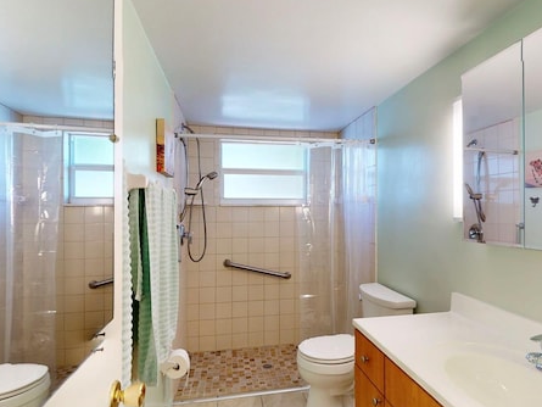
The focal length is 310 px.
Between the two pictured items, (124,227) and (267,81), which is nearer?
(124,227)

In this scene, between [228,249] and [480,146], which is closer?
[480,146]

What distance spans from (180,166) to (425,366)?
227 cm

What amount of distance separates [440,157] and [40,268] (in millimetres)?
1832

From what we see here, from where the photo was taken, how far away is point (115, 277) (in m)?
0.89

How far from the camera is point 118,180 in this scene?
87 centimetres

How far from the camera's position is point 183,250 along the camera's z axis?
287 cm

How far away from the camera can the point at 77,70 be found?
0.80m

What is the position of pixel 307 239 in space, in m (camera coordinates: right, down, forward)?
(0.32, 0.31, 2.63)

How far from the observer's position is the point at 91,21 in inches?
34.6

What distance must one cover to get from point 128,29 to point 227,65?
658mm

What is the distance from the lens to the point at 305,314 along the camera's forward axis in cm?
255

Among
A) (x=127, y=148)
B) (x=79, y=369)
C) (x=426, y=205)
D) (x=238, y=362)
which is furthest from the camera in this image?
(x=238, y=362)

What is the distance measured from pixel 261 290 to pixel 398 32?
248cm

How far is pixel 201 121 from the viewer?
2.97 metres

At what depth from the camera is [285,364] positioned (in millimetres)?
2749

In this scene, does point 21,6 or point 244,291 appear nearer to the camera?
point 21,6

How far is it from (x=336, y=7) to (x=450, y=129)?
35.3 inches

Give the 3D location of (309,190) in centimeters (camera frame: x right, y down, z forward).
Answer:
(34, -11, 266)

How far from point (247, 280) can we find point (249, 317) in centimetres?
36

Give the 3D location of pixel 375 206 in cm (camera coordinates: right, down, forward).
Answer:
(85, 3, 248)

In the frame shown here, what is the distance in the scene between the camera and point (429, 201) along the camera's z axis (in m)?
1.82

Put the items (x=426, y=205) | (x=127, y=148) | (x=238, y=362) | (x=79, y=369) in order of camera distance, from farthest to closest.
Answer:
(x=238, y=362), (x=426, y=205), (x=127, y=148), (x=79, y=369)
